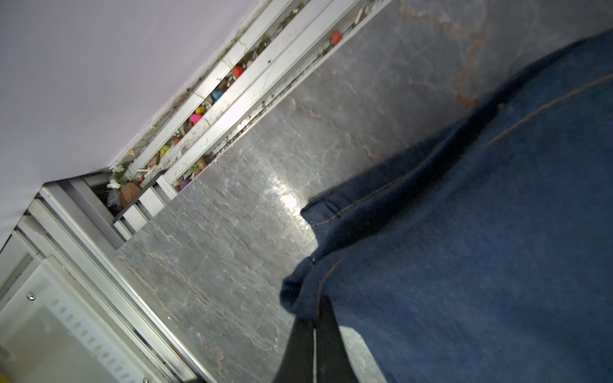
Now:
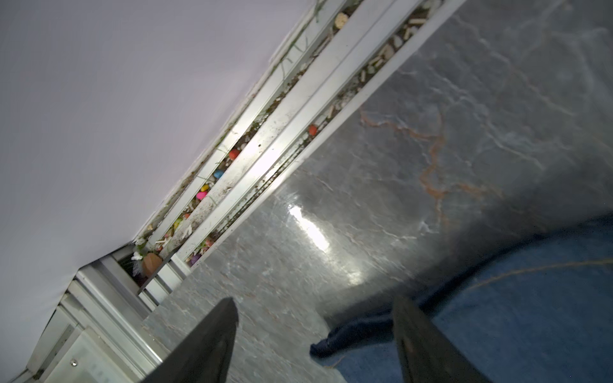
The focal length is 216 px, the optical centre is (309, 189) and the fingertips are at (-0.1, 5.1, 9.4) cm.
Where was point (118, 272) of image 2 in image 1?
[91, 198]
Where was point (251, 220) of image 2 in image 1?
[259, 128]
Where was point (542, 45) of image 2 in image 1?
out of view
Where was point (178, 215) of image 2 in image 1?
[166, 141]
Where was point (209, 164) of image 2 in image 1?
[209, 80]
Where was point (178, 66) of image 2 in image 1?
out of view
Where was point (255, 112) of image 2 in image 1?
[266, 23]
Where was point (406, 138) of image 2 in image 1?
[446, 34]
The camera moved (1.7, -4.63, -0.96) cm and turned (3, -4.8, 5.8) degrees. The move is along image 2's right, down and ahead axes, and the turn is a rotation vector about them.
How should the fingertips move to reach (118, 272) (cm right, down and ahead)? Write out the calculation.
Same point in image 1: (91, 198)
Lens distortion: small, but non-square pixels can throw off triangulation
Depth ≈ 24.3 cm
Right of the camera ≈ -21.6 cm
Down from the camera ≈ 8.8 cm
Offset = (right, down, depth) - fingertips = (-21.6, 8.8, 24.3) - (-0.1, 5.1, 9.4) = (-21.5, 3.7, 14.9) cm
Is that point where the fingertips would close? no
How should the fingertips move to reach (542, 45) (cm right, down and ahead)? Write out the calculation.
Same point in image 1: out of view, so can't triangulate
Depth ≈ 8.8 cm
Right of the camera ≈ 9.6 cm
Down from the camera ≈ -5.5 cm
Offset = (right, down, depth) - fingertips = (9.6, -5.5, 8.8) - (-0.1, 5.1, 9.4) = (9.7, -10.6, -0.6) cm
Is that point where the fingertips would close? no
